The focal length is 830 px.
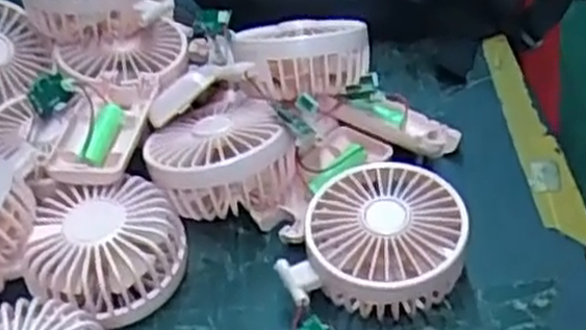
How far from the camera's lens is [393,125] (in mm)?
536

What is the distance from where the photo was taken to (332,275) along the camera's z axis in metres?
0.428

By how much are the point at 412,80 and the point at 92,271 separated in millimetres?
263

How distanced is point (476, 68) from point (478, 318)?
0.212 metres

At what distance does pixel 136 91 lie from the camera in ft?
1.730

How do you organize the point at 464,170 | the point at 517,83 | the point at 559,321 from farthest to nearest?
the point at 517,83 → the point at 464,170 → the point at 559,321

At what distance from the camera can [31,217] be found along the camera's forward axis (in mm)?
456

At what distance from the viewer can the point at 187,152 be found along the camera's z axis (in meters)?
0.485

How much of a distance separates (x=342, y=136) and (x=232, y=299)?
0.442 feet

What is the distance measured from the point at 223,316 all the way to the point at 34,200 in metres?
0.122

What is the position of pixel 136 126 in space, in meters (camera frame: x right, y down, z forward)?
(-0.095, -0.024, 0.509)

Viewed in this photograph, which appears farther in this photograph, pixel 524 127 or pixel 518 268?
pixel 524 127

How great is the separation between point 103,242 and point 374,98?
19.3 centimetres

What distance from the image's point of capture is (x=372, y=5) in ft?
1.891

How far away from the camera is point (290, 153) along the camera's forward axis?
486 mm

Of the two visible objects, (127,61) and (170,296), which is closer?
(170,296)

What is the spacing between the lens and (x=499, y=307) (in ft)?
1.474

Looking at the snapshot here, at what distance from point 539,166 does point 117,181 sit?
25.9 centimetres

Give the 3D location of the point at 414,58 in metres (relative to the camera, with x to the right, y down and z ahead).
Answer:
(0.091, -0.079, 0.608)

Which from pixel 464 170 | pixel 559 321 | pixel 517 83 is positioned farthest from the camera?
pixel 517 83

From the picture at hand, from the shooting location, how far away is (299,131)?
48.1 cm

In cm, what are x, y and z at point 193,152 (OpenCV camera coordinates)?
(-5.8, -0.7, 48.4)
